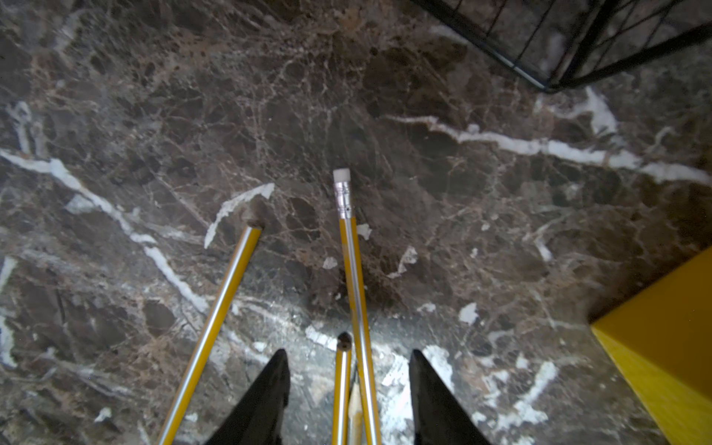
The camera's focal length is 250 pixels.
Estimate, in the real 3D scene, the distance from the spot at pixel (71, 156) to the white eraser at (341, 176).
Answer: 12.2 centimetres
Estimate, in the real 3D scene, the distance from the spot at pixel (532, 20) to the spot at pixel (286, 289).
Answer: 14.5 centimetres
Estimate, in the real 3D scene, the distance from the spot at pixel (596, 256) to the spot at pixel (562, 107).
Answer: 6.2 centimetres
